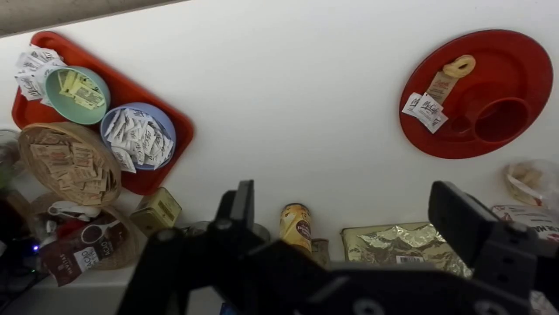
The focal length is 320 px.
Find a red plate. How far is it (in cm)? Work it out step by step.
Location: (513, 62)
Endpoints: (447, 43), (504, 145)
Apparent span = sqrt((504 - 447)**2 + (145 - 43)**2) = 117 px
Real span ~ 21.9 cm
Depth = focal length * real span / apparent span = 320 * 21.9 / 117 = 59.9 cm
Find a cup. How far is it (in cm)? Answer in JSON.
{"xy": [494, 115], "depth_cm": 63.4}
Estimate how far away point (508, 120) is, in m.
0.602
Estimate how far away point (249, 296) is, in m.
0.100
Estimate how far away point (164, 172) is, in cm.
80.4
